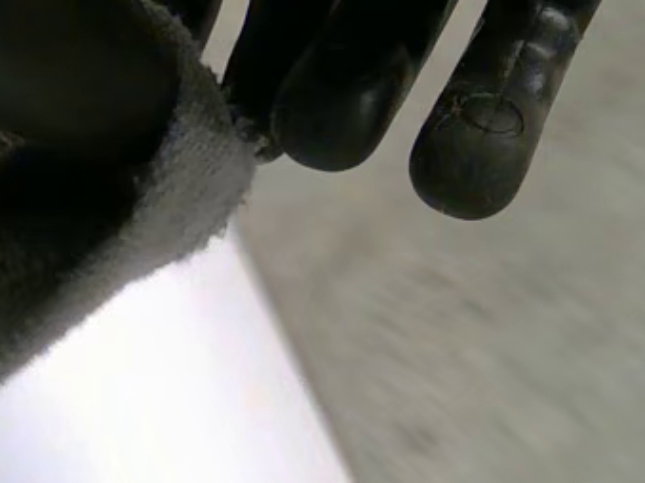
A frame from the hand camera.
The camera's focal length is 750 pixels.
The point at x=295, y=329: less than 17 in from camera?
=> No
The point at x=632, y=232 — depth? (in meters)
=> About 0.634 m
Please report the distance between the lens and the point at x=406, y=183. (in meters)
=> About 0.692 m
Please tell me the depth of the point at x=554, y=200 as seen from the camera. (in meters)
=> About 0.654 m
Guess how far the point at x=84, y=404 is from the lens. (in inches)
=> About 15.0 in
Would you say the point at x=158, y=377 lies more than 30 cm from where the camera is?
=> Yes
